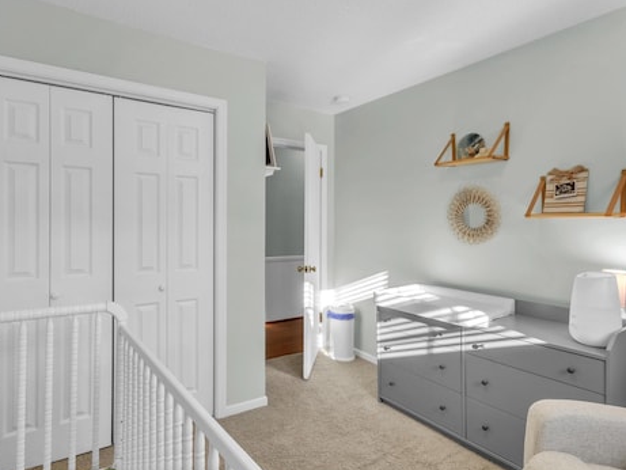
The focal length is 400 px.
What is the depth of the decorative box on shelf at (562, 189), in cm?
228.1
